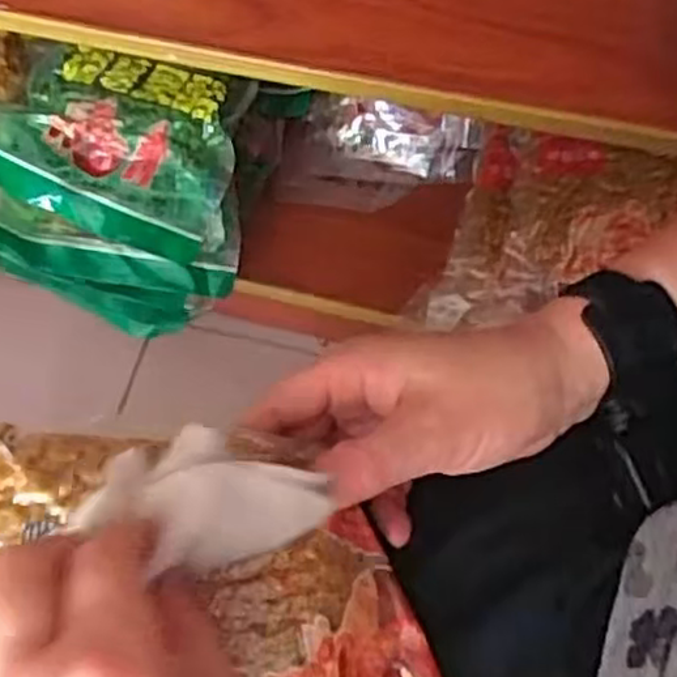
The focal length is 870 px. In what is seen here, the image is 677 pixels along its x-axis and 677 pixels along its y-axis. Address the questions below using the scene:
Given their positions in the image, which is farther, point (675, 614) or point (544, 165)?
point (544, 165)

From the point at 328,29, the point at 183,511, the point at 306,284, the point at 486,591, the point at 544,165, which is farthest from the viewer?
the point at 306,284

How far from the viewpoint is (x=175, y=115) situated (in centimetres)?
65.9

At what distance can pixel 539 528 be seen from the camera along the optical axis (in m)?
0.371

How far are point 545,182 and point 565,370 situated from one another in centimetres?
35.5

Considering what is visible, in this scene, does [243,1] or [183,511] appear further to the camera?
[243,1]

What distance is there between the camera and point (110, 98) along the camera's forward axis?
66.7 cm

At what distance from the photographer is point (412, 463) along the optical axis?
1.107 ft

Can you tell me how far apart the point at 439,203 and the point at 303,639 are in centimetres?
57.9

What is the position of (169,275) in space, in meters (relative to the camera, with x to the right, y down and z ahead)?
(-0.139, -0.053, 0.699)

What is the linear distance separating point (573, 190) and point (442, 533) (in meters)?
0.378

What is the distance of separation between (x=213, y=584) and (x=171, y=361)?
0.554 m

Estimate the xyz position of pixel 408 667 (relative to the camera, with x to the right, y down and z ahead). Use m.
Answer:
(0.024, 0.120, 0.338)

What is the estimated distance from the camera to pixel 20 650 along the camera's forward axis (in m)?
0.233

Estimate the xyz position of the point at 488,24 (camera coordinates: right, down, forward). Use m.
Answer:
(0.094, -0.201, 0.549)

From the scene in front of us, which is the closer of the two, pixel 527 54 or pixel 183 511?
pixel 183 511

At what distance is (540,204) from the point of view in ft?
2.196

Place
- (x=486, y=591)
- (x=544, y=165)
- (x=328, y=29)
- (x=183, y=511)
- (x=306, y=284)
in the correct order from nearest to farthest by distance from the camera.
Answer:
(x=183, y=511)
(x=486, y=591)
(x=328, y=29)
(x=544, y=165)
(x=306, y=284)

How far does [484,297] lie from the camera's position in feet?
2.278

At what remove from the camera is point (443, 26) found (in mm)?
547

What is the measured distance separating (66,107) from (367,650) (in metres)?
0.502

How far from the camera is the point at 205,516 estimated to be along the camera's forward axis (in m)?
0.292

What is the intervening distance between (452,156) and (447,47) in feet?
0.990
